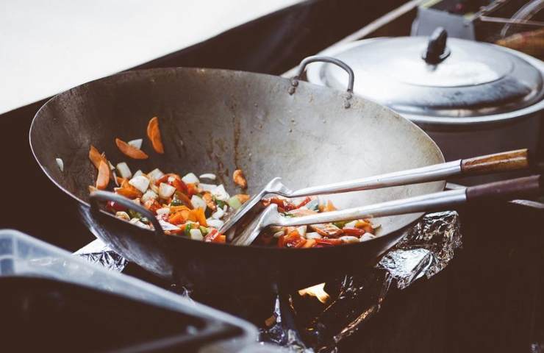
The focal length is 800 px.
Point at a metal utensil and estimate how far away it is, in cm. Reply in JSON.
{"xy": [393, 179], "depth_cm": 78.5}
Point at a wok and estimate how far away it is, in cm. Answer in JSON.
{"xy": [227, 145], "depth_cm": 101.4}
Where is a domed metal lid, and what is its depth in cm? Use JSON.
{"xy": [436, 75], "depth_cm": 110.2}
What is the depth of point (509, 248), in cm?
99.2
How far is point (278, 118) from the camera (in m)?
1.001
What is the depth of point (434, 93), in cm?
106.2
